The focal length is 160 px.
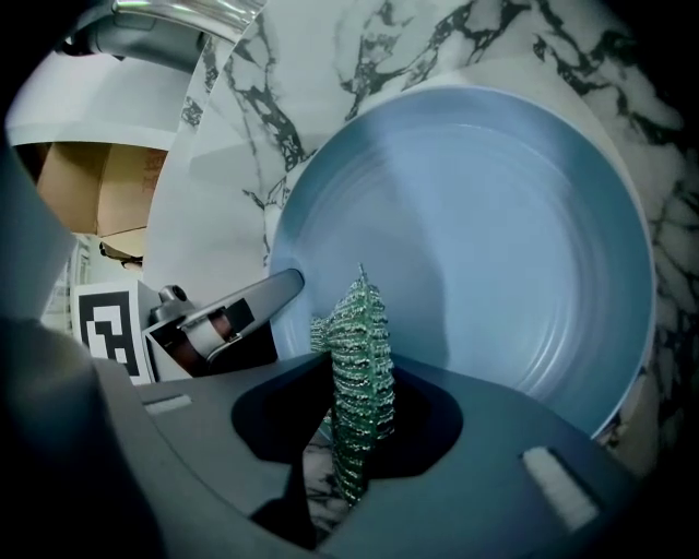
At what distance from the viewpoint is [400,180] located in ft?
0.34

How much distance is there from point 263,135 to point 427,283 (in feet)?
0.71

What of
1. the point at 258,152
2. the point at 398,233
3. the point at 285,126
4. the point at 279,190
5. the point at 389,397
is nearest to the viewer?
the point at 389,397

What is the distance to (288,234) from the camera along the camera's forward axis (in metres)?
0.15

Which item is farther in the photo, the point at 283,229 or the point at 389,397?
the point at 283,229

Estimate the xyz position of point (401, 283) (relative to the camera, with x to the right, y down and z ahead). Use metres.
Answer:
(0.034, 0.007, 0.108)

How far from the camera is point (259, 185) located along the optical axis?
0.22 meters

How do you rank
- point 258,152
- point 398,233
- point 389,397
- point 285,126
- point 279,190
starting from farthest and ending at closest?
point 279,190, point 258,152, point 285,126, point 398,233, point 389,397

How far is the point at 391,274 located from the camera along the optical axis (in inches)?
4.41

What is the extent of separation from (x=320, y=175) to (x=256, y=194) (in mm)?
186

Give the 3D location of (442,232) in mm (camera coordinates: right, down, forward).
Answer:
(56, -25, 91)

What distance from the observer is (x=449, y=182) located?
0.277 feet

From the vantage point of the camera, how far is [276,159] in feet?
0.59

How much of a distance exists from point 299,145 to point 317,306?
18.7cm

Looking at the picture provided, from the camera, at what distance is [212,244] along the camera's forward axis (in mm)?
188

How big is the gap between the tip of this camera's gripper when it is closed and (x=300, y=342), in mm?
58

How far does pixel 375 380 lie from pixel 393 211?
103 mm

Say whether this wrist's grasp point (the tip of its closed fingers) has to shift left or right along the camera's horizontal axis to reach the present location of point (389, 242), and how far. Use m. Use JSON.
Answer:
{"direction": "right", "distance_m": 0.034}

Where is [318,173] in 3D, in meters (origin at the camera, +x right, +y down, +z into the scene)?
(-0.027, -0.084, 0.125)

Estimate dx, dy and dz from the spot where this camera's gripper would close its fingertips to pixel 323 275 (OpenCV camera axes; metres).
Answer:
(-0.018, -0.051, 0.041)

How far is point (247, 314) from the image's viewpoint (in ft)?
0.39

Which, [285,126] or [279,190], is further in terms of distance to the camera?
[279,190]

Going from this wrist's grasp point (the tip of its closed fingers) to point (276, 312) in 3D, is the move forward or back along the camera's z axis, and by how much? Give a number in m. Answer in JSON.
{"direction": "forward", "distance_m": 0.032}

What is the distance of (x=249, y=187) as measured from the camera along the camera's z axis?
22.2 cm

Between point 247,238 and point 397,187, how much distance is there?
0.760 ft

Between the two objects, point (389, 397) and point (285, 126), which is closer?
point (389, 397)
